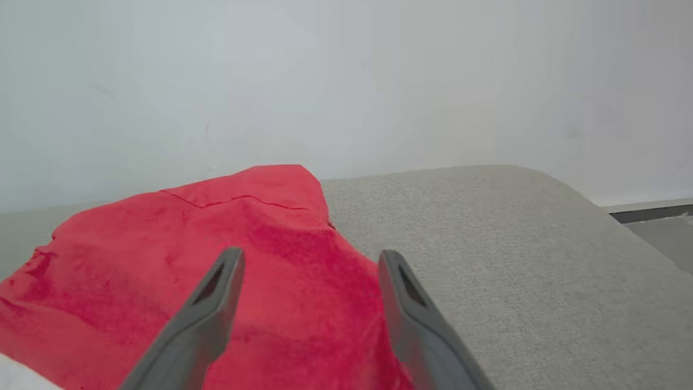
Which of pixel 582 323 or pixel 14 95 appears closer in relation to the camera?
pixel 582 323

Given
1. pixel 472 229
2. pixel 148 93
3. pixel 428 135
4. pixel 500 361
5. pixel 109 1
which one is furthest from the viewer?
pixel 428 135

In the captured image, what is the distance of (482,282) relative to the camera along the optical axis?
0.857 ft

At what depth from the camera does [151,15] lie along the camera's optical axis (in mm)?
480

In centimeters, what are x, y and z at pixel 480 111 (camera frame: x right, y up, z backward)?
(23.9, 15.1, -65.3)

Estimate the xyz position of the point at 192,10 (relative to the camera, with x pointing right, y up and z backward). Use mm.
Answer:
(-226, 269, -487)

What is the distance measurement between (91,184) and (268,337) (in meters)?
0.601

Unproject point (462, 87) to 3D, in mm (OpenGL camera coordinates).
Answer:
(197, 185, -620)

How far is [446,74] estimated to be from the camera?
23.78 inches

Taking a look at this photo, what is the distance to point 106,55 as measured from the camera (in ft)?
1.621

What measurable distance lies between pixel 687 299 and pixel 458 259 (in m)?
0.164

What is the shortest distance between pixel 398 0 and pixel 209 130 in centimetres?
36.6

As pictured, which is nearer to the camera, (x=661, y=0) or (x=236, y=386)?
(x=236, y=386)

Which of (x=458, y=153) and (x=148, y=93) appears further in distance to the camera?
(x=458, y=153)

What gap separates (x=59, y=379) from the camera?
0.540 ft

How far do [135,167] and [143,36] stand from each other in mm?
229

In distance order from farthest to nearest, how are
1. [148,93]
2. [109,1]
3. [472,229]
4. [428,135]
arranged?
[428,135]
[148,93]
[109,1]
[472,229]

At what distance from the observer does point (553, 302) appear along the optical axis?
0.248 metres

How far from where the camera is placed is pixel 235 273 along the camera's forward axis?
0.300 ft

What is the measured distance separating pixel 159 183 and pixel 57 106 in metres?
0.201

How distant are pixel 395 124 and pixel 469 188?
0.280 m

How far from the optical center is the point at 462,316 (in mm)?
233

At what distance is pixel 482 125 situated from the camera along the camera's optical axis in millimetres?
671
